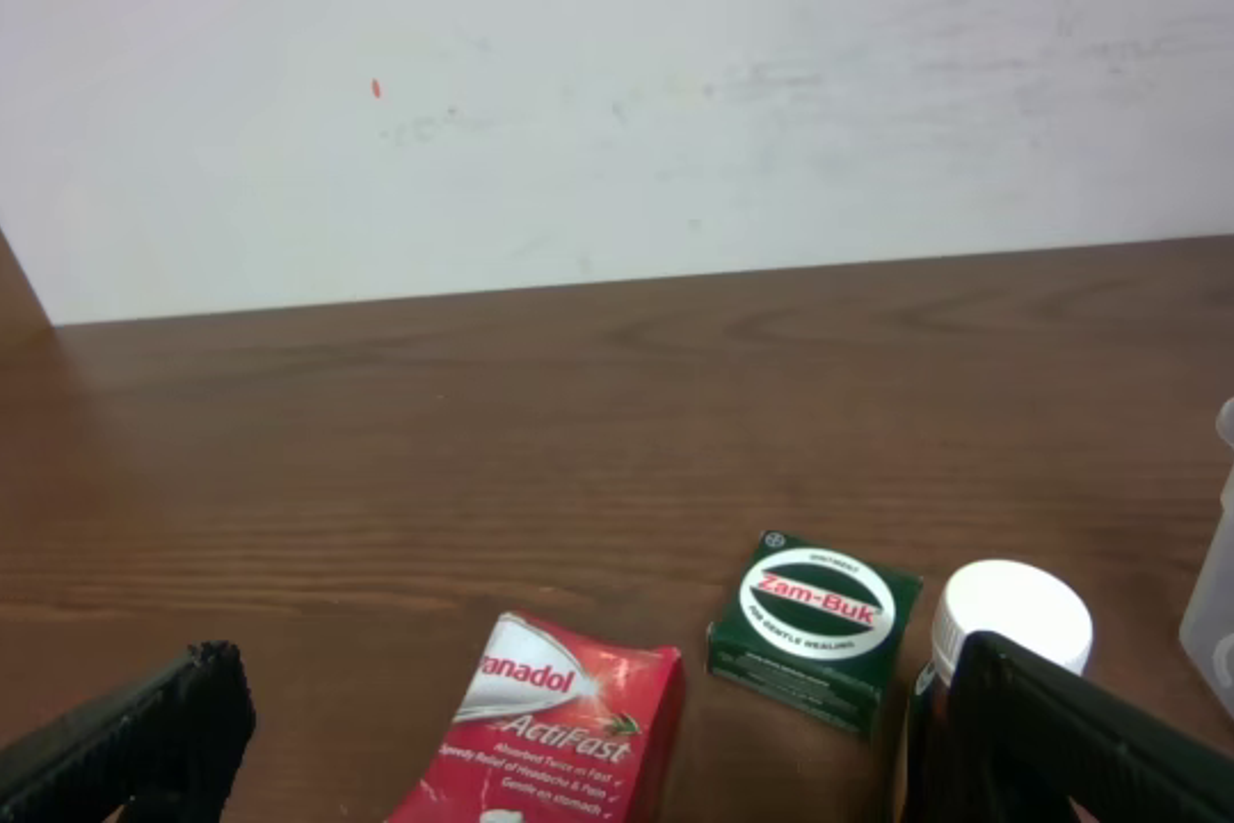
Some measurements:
Would turning the camera right reduce the error in centring the green Zam-Buk box near (807, 632)?
Yes
With the camera held level facing south, which way from centre lies the green Zam-Buk box near (807, 632), east or west?
West
